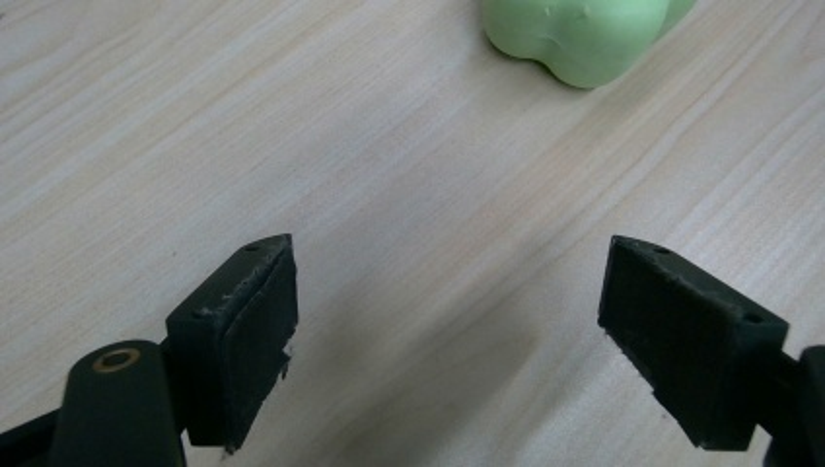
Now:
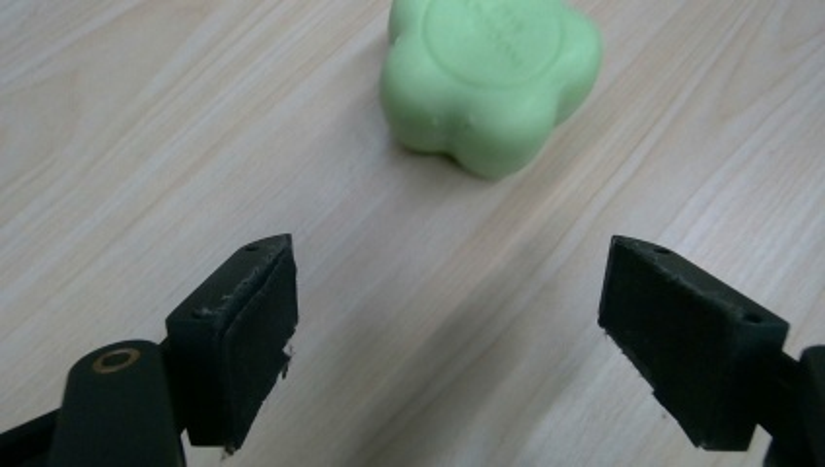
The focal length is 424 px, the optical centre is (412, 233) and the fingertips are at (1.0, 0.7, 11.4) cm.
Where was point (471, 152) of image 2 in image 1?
[575, 49]
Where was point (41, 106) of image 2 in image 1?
out of view
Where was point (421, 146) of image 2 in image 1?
[514, 51]
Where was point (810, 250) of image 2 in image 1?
out of view
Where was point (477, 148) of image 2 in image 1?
[583, 43]
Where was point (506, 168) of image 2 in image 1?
[605, 72]
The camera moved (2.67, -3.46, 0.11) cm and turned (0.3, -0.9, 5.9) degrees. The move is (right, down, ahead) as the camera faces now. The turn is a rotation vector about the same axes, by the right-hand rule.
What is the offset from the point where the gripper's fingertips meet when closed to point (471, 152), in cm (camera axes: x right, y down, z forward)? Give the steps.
Same point in image 1: (575, 49)
Lens distortion: small
Without the rotation = (575, 49) rotated by (-0.3, 0.9, -5.9) degrees = (562, 34)
Parallax in y = 34 − 152 = -118 px
Pixels from centre = 34 − 233 = -199 px
Depth = (focal length × move down − pixels from centre × move ahead) ÷ parallax = (424 × (-3.46) − (-199) × 0.11) ÷ (-118) = (-1467.04 − (-21.89)) ÷ (-118) = -1445.15 ÷ (-118) = 12.2 cm
Right of the camera = (x − centre x) × depth ÷ focal length = (471 − 412) × 12.2 ÷ 424 = 1.7 cm
Down from the camera = (y − centre y) × depth ÷ focal length = (152 − 233) × 12.2 ÷ 424 = -2.3 cm
Offset = (right, down, depth) − fingertips = (1.7, -2.3, 12.2) − (1.0, 0.7, 11.4) = (0.7, -3.0, 0.8) cm
Would closing now pinch that exact spot? no
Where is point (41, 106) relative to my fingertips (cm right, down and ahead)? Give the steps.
Same point in image 1: out of view, so can't triangulate
Depth by eye ≈ 15.0 cm
Right of the camera ≈ -13.3 cm
Down from the camera ≈ -4.6 cm
Offset = (right, down, depth) − fingertips = (-13.3, -4.6, 15.0) − (1.0, 0.7, 11.4) = (-14.3, -5.3, 3.6) cm
Would closing now pinch that exact spot? no
